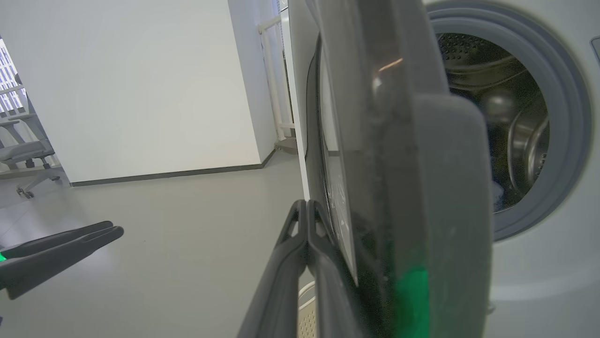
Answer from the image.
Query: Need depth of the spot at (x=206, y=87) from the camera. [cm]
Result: Around 151.9 centimeters.
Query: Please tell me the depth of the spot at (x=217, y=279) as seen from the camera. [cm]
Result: Estimated at 71.3 centimeters.
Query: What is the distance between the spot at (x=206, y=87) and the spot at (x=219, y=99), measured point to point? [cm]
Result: It's about 10.9 centimeters.
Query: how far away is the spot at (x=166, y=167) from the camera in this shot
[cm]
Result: Close to 174.3 centimeters.
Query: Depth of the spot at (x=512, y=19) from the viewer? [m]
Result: 0.207 meters from the camera.
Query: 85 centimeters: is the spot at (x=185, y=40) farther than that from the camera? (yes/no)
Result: yes
